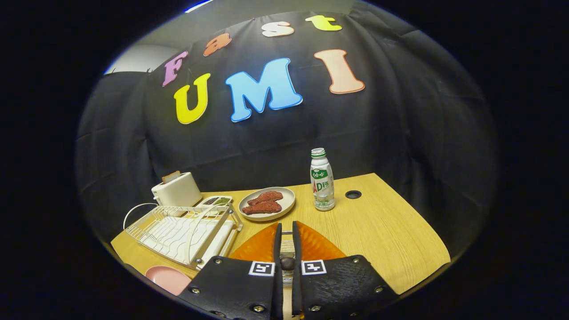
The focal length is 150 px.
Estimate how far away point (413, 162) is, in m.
0.519
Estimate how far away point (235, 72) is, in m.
0.546
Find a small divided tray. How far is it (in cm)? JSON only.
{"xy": [216, 201], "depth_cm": 54.9}
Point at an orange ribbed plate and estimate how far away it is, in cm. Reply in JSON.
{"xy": [317, 247], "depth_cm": 8.8}
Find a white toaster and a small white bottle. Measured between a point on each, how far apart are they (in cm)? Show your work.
White toaster: at (178, 190), depth ≈ 47.8 cm
Small white bottle: at (322, 179), depth ≈ 35.9 cm
Offset in the image plane ≈ 55.9 cm
Depth offset = 47.8 − 35.9 = 11.9 cm
Distance = √(offset in the image plane² + depth offset²) = √(55.9² + 11.9²) = 57.2 cm
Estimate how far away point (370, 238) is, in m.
0.238
